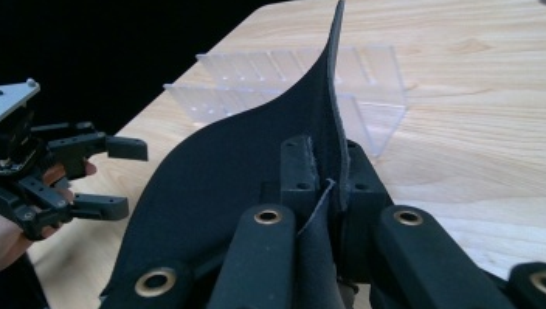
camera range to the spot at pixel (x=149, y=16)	1063 millimeters
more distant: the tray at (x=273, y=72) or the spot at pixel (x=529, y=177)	the tray at (x=273, y=72)
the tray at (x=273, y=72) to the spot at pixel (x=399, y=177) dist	205 millimeters
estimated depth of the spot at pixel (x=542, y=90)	251 millimeters
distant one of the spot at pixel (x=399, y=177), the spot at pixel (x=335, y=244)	the spot at pixel (x=399, y=177)
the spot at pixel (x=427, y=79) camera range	323 millimeters
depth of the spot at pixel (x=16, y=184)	272 millimeters
